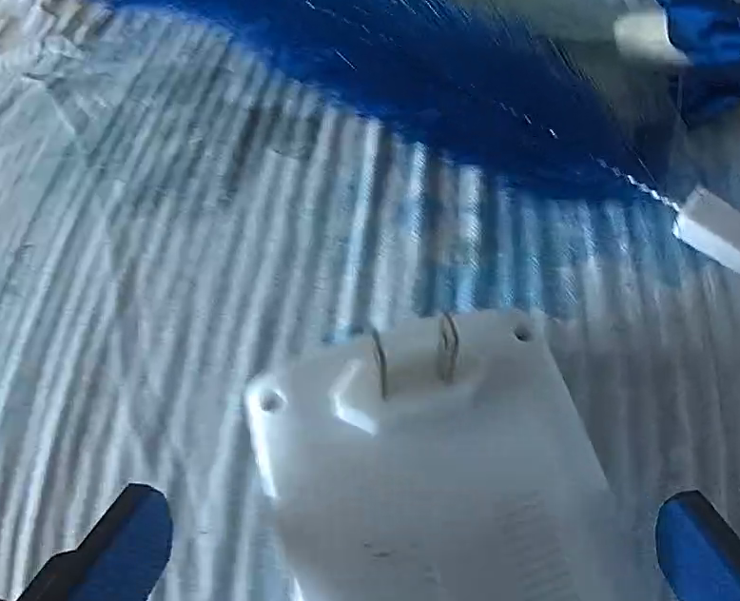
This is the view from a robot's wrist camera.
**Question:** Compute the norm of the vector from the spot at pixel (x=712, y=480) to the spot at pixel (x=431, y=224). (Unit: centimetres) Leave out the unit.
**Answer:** 10.4

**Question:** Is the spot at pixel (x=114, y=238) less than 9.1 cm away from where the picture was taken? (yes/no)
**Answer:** No

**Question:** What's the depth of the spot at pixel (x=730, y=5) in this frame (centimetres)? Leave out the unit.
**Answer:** 14.4

